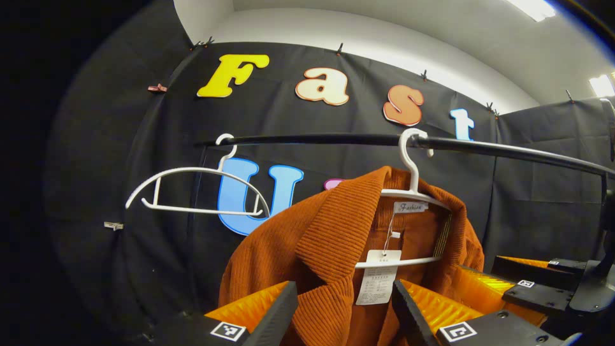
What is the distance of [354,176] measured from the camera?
0.738 m

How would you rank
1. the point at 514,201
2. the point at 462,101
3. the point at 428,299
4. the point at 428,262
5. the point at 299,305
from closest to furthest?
the point at 428,299, the point at 299,305, the point at 428,262, the point at 514,201, the point at 462,101

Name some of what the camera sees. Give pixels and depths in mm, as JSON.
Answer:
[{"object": "jacket", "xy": [327, 262], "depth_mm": 149}]

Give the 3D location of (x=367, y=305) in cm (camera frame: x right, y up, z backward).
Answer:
(6.8, -19.3, -20.1)

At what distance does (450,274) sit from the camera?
0.182m

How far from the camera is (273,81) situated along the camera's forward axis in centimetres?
85.0

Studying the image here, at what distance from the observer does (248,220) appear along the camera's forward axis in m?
0.687

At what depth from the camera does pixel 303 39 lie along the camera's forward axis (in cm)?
126.0

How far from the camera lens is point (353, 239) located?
157 mm

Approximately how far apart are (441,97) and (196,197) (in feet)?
3.856

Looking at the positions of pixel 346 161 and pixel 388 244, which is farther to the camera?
pixel 346 161

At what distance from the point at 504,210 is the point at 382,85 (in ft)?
3.060

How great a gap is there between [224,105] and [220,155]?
0.272 metres

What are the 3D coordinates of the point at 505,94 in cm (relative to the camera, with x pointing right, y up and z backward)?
(193.1, 101.2, -117.1)

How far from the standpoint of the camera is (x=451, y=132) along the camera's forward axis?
2.574 ft

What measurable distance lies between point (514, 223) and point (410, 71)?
3.684ft

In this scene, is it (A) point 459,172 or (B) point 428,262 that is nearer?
(B) point 428,262

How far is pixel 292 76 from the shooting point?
860 millimetres
